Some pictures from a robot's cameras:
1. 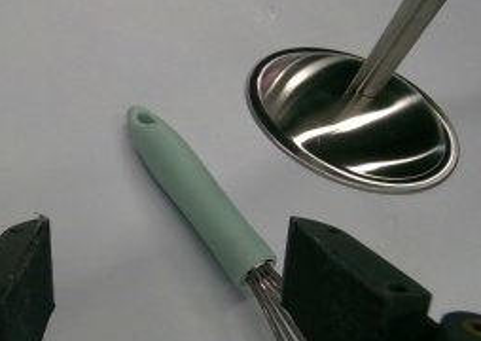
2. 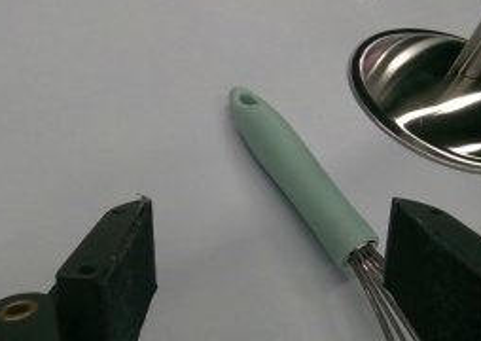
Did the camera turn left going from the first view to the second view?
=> yes
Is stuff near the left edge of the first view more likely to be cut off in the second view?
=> no
